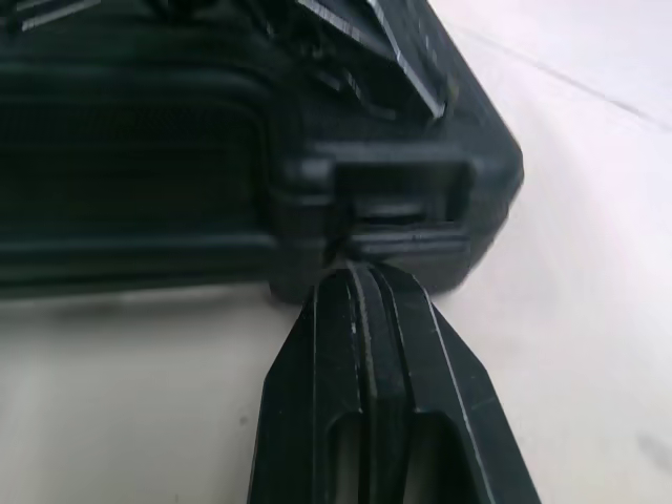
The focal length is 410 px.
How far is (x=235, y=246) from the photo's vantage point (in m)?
0.091

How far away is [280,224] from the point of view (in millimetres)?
89

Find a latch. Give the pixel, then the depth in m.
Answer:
(399, 203), 0.091 m

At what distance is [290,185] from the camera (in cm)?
8.3

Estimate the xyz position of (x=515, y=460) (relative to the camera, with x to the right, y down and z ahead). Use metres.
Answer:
(0.023, 0.027, 0.052)

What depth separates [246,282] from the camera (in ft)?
0.328

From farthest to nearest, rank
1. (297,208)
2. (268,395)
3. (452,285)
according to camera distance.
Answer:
(452,285), (297,208), (268,395)

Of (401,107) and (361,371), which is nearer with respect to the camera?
(361,371)

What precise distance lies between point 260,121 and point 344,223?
31mm

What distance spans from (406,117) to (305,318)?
4.9cm

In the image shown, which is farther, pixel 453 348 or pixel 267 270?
pixel 267 270

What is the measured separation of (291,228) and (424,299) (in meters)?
0.034

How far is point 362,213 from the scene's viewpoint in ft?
0.297

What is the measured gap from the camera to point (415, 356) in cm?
6.0

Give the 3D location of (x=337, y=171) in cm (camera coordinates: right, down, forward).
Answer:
(0.0, -1.5, 8.2)

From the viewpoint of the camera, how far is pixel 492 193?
0.095 metres

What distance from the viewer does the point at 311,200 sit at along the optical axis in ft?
0.279
